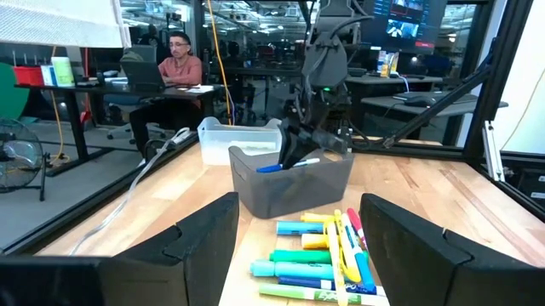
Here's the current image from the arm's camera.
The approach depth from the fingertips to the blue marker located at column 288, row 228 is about 234 millimetres.
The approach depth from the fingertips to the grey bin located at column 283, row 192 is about 279 millimetres.
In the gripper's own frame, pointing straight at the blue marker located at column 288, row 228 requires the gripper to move down.
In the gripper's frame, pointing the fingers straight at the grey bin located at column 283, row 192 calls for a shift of 2 millimetres to the right and 140 millimetres down.
